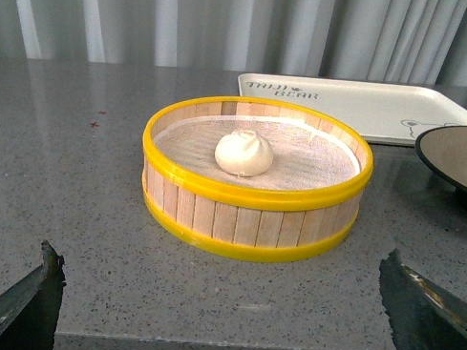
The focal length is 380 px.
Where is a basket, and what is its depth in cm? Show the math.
Pixel: (229, 220)
Edges: (143, 170), (363, 188)
Size in pixels = √((363 − 143)² + (188 − 170)²) = 221 px
Real size ≈ 18.8 cm
Distance from the camera = focal length × real size / size in pixels = 380 × 18.8 / 221 = 32.3 cm
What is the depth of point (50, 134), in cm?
49.9
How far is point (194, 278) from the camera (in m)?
0.293
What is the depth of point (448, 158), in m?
0.436
